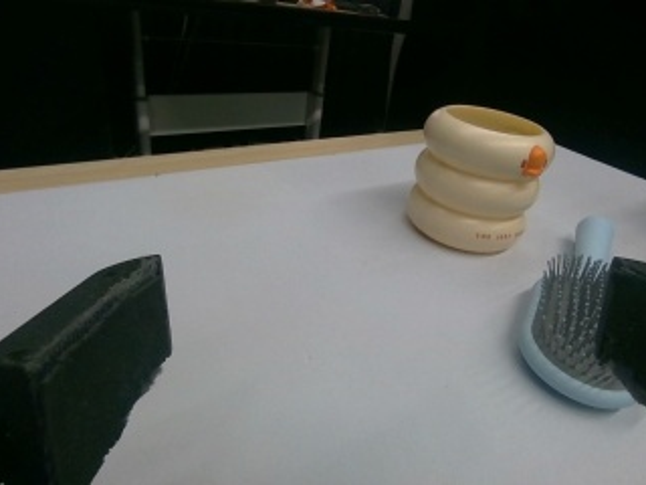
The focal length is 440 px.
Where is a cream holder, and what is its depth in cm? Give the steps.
Pixel: (479, 180)
Edges: (416, 165), (538, 195)
Apparent span = √((538 − 416)² + (195 − 165)²) = 126 px
Physical span ≈ 9.8 cm
Depth = focal length × physical span / apparent span = 440 × 9.8 / 126 = 34.2 cm
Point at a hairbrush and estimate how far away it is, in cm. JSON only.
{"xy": [566, 334], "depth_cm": 24.5}
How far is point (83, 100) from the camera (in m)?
1.226
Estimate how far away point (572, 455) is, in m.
0.211
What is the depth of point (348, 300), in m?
0.287
